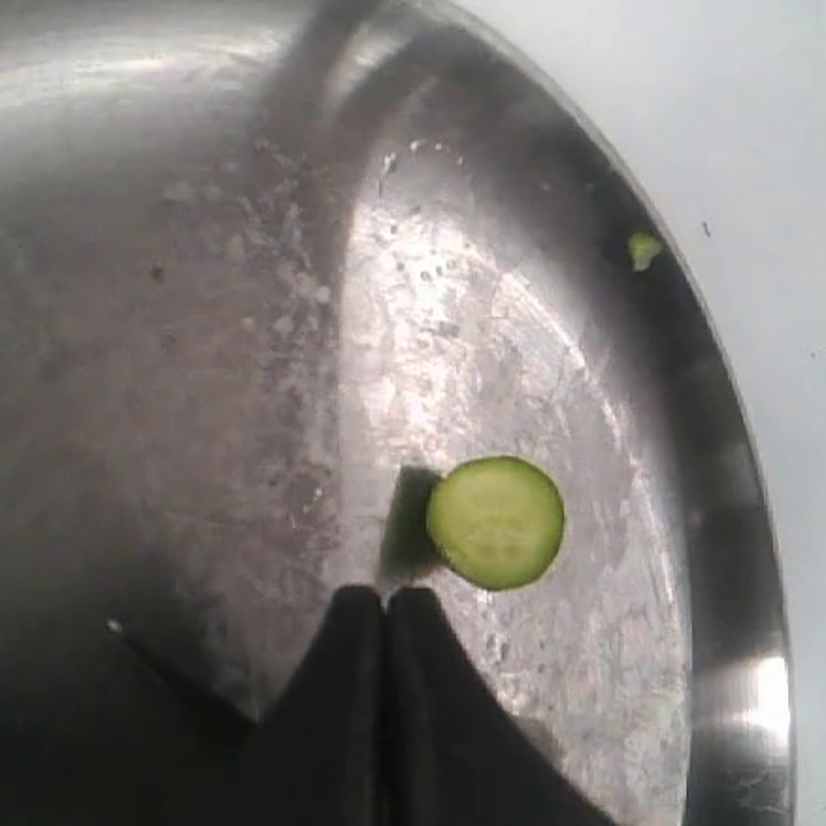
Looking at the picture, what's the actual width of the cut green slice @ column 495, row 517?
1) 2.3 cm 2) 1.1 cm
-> 1)
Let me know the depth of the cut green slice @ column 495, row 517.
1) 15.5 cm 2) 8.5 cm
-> 1)
